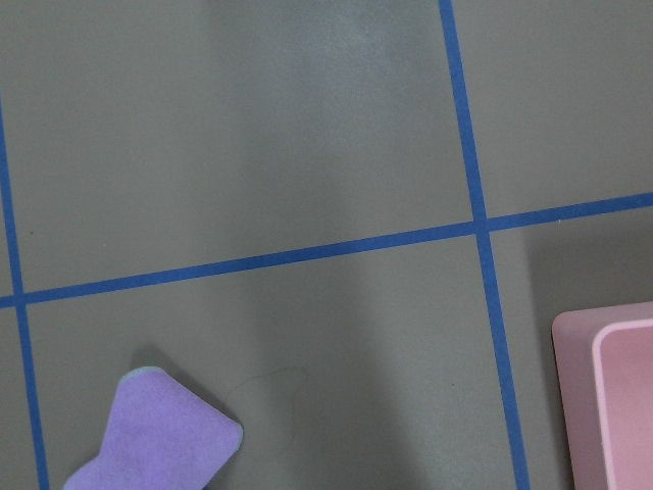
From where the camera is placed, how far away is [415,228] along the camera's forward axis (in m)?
0.371

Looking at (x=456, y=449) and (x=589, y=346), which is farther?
(x=456, y=449)

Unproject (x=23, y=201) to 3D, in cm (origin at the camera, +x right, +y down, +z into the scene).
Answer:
(-27.1, -3.7, 42.0)

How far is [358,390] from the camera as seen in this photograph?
37.7 cm

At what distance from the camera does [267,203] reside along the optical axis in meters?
0.388

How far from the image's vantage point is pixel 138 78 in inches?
15.96

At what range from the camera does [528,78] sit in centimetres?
36.0

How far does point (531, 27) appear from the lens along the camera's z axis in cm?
36.0

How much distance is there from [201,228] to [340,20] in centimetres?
20.4

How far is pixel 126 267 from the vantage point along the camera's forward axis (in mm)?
406

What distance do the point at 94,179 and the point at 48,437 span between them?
232mm

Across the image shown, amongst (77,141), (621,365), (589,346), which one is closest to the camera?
(589,346)

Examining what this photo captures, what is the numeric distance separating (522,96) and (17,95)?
1.418ft

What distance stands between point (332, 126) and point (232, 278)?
0.149 metres

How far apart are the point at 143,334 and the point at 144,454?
3.79 inches

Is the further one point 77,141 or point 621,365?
point 77,141

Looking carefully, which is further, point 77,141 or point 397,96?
point 77,141

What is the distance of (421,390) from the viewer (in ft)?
1.213

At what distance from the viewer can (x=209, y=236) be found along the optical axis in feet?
1.296

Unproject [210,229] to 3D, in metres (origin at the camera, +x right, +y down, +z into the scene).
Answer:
(-0.098, -0.012, 0.395)

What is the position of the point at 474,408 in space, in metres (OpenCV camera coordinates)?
(0.113, 0.128, 0.364)

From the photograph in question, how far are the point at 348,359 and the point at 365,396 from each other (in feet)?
0.105

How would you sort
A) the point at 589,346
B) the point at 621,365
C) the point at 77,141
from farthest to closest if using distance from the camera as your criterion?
the point at 77,141 → the point at 621,365 → the point at 589,346
